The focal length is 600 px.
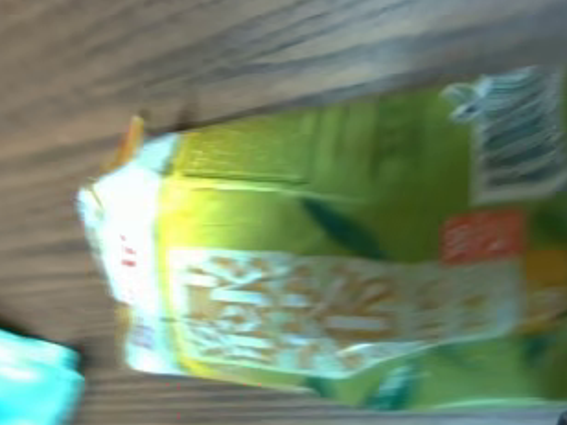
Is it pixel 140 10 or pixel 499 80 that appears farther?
pixel 140 10

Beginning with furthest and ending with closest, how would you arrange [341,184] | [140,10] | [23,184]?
[23,184] → [140,10] → [341,184]

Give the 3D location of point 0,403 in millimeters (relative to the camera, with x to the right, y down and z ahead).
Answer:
(-93, 63, 191)

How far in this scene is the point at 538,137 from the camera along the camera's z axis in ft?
0.452

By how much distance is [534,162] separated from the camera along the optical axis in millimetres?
137

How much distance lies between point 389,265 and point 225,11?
3.21 inches

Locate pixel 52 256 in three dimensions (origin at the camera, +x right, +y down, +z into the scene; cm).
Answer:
(-7.8, 1.5, 19.7)

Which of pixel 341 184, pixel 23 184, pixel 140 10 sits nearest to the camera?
pixel 341 184

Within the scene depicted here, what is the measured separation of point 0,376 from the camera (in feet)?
0.639

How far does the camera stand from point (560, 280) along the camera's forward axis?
0.445 feet

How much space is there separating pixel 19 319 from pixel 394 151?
14.7 centimetres

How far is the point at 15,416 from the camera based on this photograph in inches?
7.40

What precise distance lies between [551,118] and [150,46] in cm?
10.7

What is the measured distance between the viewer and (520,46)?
0.144 metres

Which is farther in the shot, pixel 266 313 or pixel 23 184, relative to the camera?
pixel 23 184

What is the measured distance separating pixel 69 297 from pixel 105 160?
5.1 centimetres

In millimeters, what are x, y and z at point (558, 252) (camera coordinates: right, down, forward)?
(61, 9, 135)

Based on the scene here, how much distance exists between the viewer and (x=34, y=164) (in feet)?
0.625

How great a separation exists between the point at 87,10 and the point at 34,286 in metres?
0.094

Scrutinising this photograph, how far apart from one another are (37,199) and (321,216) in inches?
4.21

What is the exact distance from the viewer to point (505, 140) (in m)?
0.138

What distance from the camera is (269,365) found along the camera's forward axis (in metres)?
0.142

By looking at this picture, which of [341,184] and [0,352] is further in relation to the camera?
[0,352]
